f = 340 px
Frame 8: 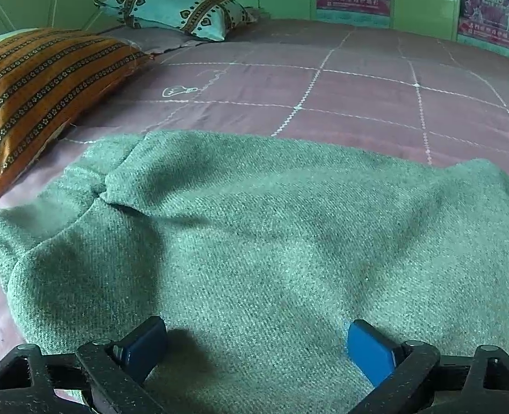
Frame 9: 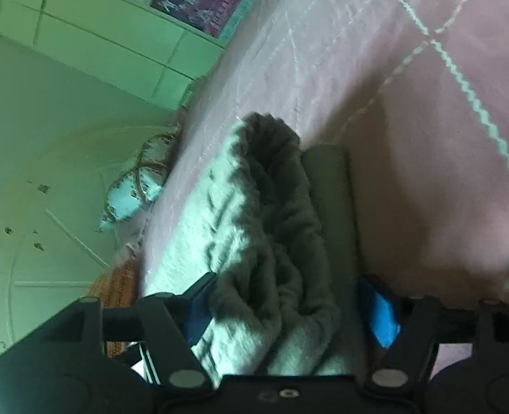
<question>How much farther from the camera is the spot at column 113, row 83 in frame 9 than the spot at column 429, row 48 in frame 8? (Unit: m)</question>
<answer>1.274 m</answer>
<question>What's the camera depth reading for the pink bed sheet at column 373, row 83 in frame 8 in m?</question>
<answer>roughly 0.464 m</answer>
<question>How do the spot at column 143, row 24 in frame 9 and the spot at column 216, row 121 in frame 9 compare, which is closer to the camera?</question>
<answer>the spot at column 216, row 121 in frame 9</answer>
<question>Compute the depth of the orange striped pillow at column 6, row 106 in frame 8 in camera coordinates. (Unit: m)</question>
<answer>roughly 0.300 m</answer>
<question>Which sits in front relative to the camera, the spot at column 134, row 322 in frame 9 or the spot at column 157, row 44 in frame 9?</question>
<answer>the spot at column 134, row 322 in frame 9</answer>
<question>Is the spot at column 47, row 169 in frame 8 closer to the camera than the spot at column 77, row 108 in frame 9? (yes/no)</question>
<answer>yes</answer>
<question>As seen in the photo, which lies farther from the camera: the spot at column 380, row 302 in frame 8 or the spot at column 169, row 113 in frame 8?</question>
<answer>the spot at column 169, row 113 in frame 8</answer>
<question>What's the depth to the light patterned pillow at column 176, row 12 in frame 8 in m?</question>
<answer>roughly 0.749 m</answer>
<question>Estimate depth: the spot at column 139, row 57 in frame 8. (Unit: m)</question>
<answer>roughly 0.531 m</answer>
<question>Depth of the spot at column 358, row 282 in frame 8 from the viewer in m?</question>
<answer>roughly 0.162 m</answer>
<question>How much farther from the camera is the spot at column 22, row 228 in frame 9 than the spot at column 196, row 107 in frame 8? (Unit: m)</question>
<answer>0.836 m</answer>
